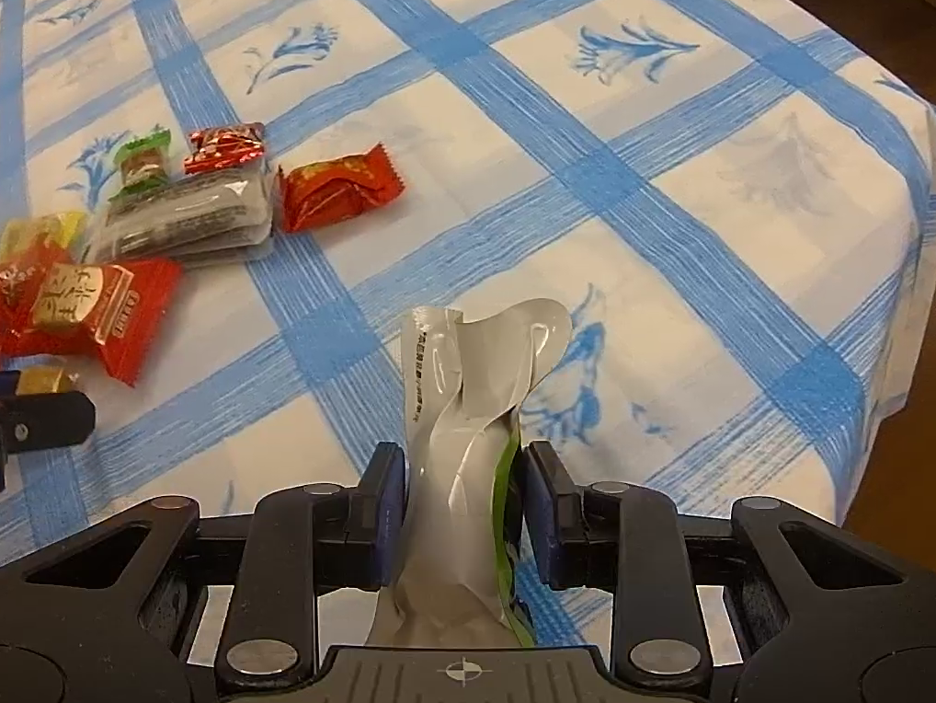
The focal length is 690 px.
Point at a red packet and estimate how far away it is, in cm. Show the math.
Location: (334, 190)
Endpoints: (282, 204), (395, 172)
Size in the image = √((395 − 282)² + (204 − 172)²) = 117 px
Real size ≈ 4.6 cm
Distance from the camera = focal length × real size / size in the image = 690 × 4.6 / 117 = 27.1 cm
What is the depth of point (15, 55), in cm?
42.6
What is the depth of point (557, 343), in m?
0.152
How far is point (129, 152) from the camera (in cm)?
29.7
